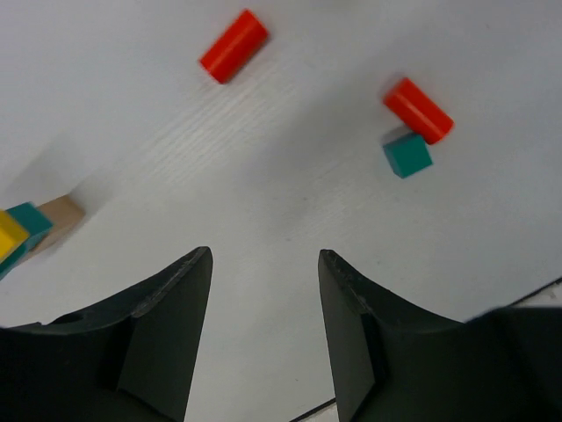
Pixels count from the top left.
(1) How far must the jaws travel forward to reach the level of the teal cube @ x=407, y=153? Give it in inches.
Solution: 4.4 inches
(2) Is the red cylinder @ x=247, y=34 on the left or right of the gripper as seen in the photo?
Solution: left
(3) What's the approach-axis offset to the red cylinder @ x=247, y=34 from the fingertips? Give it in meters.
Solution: 0.159 meters
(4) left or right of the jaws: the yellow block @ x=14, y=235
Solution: left
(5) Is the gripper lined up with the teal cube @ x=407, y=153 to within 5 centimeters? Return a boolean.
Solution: false
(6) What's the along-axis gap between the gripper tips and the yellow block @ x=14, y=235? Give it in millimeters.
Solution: 49 millimeters
